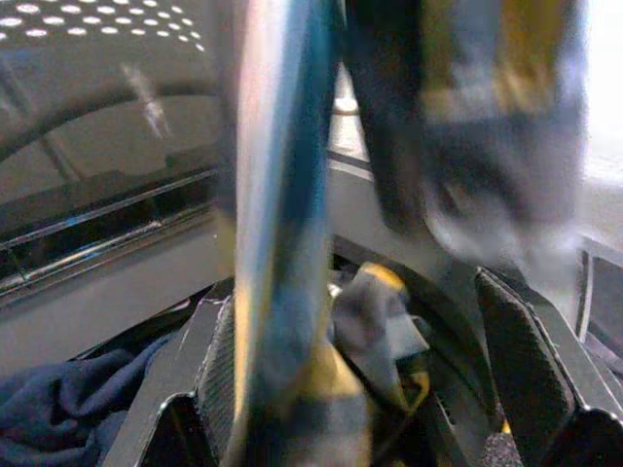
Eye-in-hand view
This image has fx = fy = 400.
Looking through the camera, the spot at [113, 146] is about thirty-two centimetres away.
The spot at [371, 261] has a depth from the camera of thirty-seven centimetres.
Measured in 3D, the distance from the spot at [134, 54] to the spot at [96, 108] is five centimetres.
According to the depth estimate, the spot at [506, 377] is nine centimetres from the camera.
